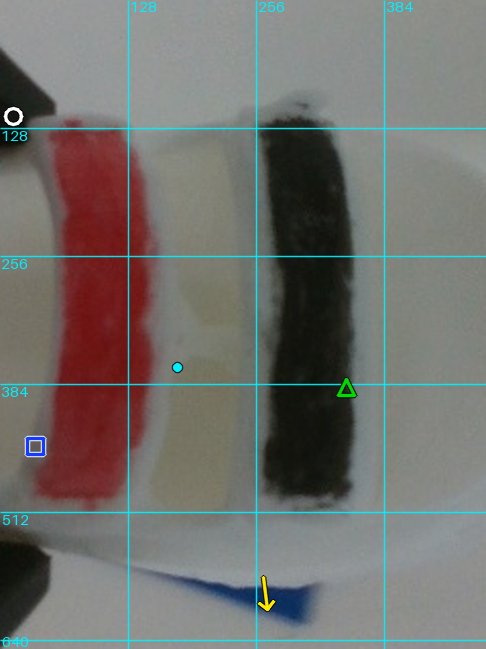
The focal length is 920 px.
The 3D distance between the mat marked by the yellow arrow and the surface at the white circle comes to 0.163 m.
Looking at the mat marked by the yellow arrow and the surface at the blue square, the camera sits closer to the surface at the blue square.
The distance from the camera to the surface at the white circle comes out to 0.101 m.
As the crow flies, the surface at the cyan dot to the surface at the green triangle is 0.019 m.
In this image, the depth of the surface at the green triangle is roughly 0.104 m.
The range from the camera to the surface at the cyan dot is 0.102 m.
